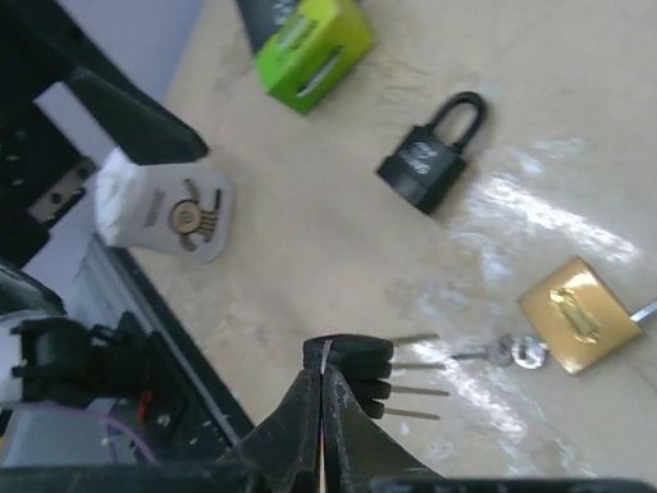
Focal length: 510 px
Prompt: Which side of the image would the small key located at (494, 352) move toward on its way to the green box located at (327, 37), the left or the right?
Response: left

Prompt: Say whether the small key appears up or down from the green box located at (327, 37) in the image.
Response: down

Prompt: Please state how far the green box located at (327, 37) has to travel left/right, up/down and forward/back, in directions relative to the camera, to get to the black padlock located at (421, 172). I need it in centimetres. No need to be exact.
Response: right by 7, down by 13, back by 6

